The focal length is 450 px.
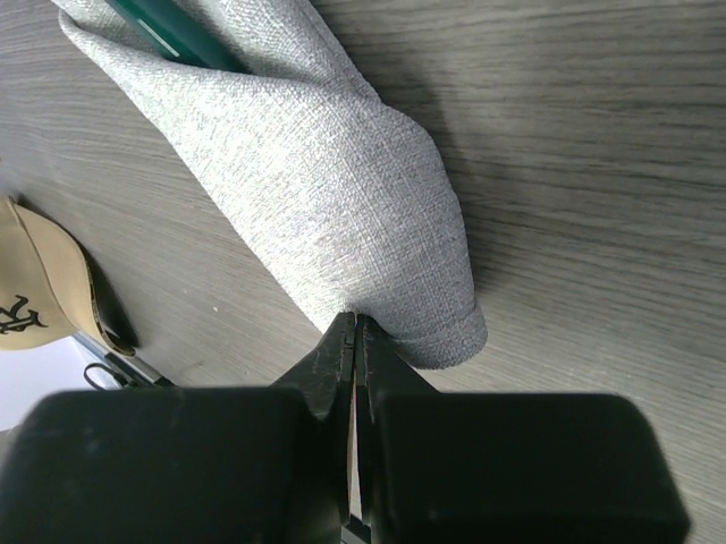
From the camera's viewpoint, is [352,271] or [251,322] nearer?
[352,271]

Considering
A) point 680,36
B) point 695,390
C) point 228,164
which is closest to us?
point 680,36

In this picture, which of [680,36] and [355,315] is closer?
[680,36]

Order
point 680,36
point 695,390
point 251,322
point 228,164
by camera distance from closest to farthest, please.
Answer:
point 680,36 → point 695,390 → point 228,164 → point 251,322

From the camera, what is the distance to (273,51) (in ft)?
0.387

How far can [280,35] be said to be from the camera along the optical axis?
115mm

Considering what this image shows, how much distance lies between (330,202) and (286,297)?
111 mm

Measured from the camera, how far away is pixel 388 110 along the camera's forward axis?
116mm

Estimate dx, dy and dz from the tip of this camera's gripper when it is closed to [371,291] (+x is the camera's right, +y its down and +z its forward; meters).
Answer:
(0.005, -0.012, -0.025)

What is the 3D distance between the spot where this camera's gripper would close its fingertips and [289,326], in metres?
0.095

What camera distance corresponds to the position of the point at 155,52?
0.456ft

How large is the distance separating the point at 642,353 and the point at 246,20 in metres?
0.137

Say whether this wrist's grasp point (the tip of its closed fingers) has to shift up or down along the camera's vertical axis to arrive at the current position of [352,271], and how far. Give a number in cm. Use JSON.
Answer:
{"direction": "up", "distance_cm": 1.8}

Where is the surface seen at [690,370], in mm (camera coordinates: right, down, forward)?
(83, 25, 112)

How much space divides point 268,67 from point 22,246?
0.442 meters

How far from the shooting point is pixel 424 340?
12.5 centimetres

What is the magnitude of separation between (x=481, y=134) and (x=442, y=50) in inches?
0.88

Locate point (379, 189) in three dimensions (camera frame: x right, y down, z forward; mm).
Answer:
(4, -21, 115)

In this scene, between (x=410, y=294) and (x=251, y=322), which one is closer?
(x=410, y=294)

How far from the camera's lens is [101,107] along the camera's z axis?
0.775ft

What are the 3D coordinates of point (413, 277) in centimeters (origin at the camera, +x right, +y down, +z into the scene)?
(1.3, 0.2, 11.9)

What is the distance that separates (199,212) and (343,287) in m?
0.133

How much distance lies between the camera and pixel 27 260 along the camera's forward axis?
0.434 metres

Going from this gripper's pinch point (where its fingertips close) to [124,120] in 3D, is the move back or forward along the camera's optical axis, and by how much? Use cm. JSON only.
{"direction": "forward", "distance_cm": 7.9}

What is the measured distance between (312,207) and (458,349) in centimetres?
5.7

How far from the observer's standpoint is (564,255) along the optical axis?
11.7cm

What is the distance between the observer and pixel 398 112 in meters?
0.117
